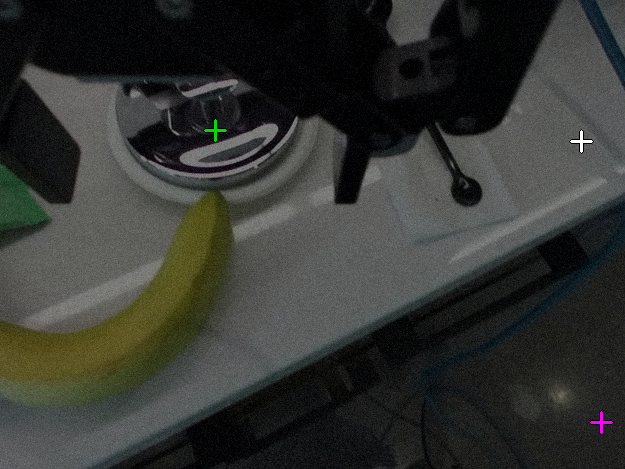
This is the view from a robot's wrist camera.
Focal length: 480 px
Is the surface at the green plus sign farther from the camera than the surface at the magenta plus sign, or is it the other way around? the surface at the magenta plus sign
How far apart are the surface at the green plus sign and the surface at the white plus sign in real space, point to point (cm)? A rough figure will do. about 27 cm
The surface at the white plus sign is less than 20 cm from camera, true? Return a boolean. false
